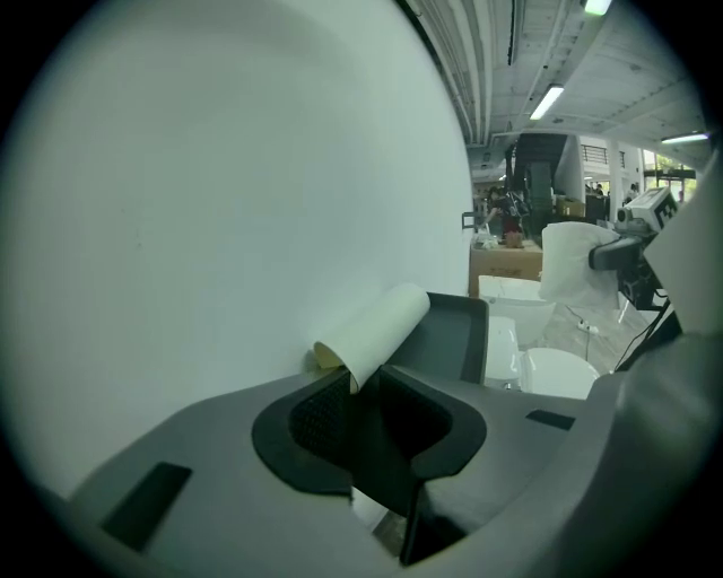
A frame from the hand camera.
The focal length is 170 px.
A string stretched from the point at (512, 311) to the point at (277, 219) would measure 132 cm.
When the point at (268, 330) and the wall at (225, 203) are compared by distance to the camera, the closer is the wall at (225, 203).
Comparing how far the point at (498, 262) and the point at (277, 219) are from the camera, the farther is the point at (498, 262).
